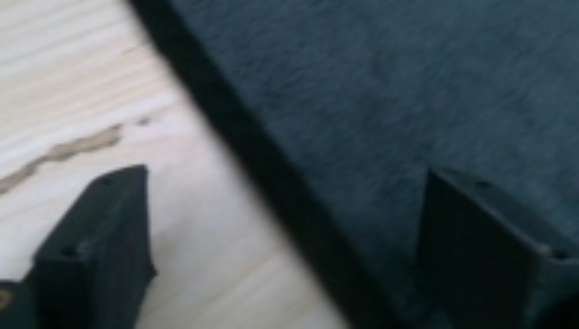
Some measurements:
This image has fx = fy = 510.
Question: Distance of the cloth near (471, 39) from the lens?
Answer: 13.9 centimeters

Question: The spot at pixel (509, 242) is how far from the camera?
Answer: 7.6 centimeters

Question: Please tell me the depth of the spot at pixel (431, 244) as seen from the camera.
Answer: 9.5 centimeters

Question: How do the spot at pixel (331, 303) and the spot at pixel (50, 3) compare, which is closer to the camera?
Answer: the spot at pixel (331, 303)

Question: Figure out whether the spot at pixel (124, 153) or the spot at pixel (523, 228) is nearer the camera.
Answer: the spot at pixel (523, 228)

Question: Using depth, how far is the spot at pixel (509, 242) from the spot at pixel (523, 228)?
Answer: 0.3 centimeters

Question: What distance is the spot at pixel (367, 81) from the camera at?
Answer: 12.2 centimeters

